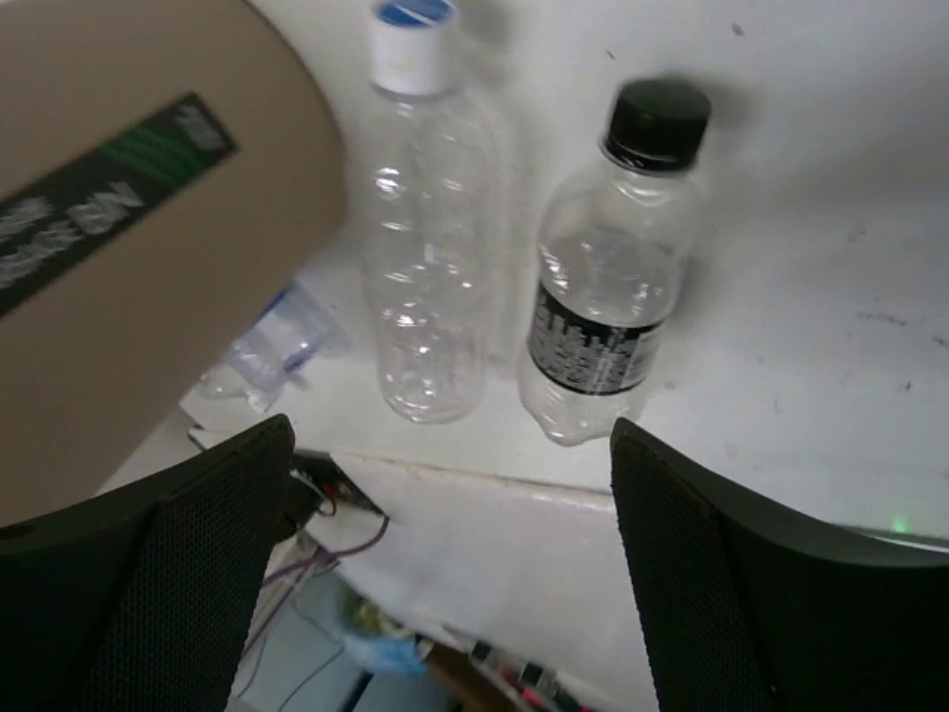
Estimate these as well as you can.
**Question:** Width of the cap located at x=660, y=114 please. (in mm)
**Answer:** Around 27 mm

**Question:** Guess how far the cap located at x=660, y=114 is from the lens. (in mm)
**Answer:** Around 166 mm

